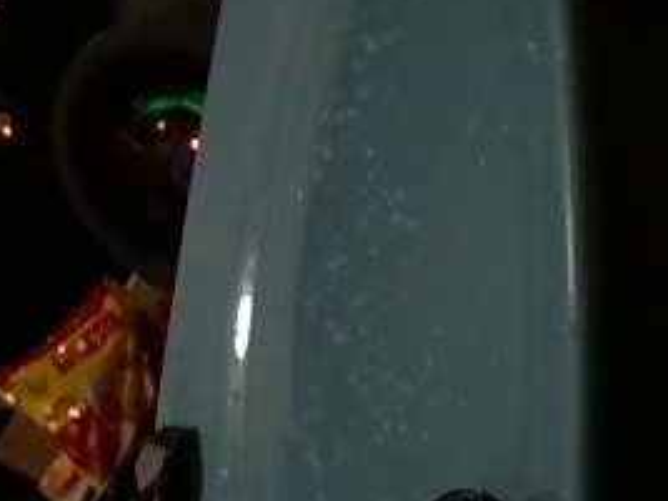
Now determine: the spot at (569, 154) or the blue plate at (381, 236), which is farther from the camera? blue plate at (381, 236)
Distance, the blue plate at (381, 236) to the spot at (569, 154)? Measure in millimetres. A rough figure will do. 107
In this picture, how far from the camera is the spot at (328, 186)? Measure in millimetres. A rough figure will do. 210
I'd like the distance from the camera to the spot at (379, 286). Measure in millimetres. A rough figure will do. 178
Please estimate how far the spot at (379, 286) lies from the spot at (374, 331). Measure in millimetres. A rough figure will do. 8
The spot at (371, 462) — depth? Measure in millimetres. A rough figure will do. 167
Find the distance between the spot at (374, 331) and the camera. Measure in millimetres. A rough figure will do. 177
